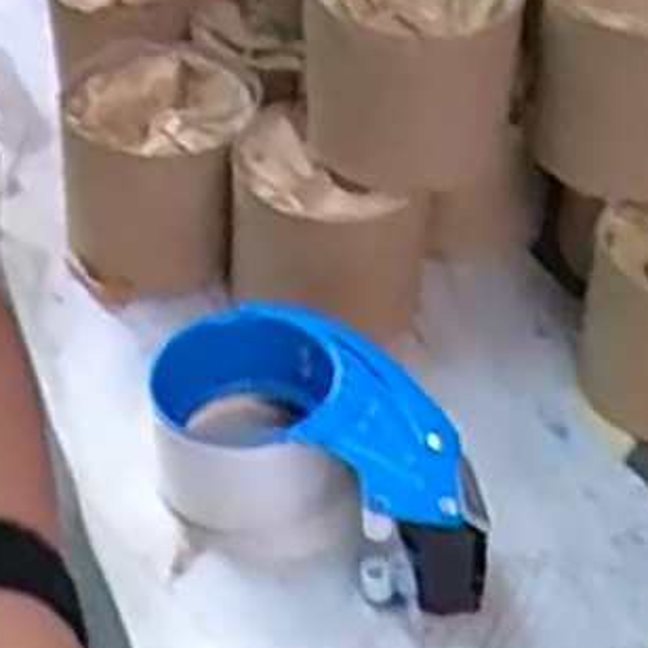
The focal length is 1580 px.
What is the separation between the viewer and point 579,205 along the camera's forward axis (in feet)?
2.284

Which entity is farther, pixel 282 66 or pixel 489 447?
pixel 282 66

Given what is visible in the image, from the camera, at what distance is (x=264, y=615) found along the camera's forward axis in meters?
0.628

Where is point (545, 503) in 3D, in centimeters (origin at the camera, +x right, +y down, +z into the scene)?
(9.3, 7.6, 66.6)

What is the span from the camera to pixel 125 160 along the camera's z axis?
0.725m

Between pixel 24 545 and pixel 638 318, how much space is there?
420 mm

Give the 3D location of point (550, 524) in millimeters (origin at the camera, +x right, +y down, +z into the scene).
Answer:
(94, 83, 656)

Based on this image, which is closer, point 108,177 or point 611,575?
point 611,575

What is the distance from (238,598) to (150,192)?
19.8 cm

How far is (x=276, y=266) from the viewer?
2.317 feet

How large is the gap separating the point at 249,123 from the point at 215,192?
3.5 cm

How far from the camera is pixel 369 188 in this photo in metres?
0.691

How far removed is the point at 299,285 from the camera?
70.8cm

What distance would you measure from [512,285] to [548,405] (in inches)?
3.03

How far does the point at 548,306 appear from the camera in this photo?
0.743m

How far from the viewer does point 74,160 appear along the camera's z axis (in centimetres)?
75.0

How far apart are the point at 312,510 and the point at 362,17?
206 millimetres

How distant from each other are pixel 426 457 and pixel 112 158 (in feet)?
0.745

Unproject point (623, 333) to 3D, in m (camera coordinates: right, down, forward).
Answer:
(0.129, 0.004, 0.682)

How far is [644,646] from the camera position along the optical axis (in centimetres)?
60.9
